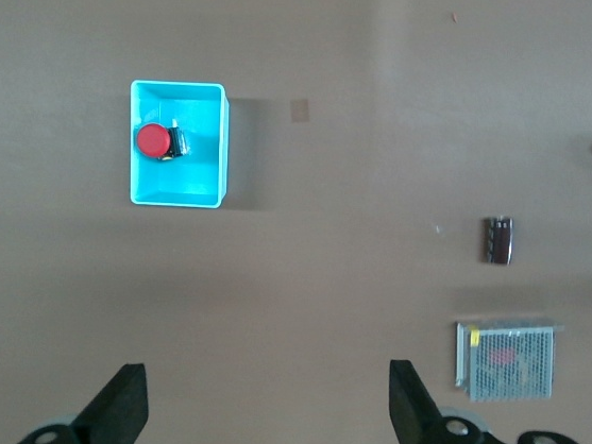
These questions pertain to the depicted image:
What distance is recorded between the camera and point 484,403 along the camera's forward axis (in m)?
0.593

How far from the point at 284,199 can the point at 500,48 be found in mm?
343

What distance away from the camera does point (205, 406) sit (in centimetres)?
60.0

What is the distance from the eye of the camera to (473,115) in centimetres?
53.8

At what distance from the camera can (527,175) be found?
548mm

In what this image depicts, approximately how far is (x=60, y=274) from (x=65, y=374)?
0.489 feet

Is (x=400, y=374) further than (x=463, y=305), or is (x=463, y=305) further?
(x=463, y=305)

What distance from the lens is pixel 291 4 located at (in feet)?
1.714

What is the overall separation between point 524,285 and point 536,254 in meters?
0.046

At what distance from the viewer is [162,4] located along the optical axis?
52.5cm

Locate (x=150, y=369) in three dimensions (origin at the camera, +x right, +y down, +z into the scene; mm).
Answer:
(-210, 212, 593)

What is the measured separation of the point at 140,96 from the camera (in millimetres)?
489

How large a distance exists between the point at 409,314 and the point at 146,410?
18.86 inches

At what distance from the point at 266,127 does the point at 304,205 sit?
4.54 inches

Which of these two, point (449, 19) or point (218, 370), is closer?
point (449, 19)

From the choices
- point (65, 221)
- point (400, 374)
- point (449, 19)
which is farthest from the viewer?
point (65, 221)

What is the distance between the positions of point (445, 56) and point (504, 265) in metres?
0.282

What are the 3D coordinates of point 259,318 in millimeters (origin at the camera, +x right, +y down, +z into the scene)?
(-51, 135, 581)

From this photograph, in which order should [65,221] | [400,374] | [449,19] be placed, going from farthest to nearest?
[65,221] → [449,19] → [400,374]

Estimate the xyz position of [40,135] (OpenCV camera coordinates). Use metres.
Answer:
(-0.345, -0.117, 0.551)

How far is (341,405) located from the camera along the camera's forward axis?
1.959 ft

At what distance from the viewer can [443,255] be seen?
56.5 cm

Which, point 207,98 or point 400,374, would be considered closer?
point 400,374
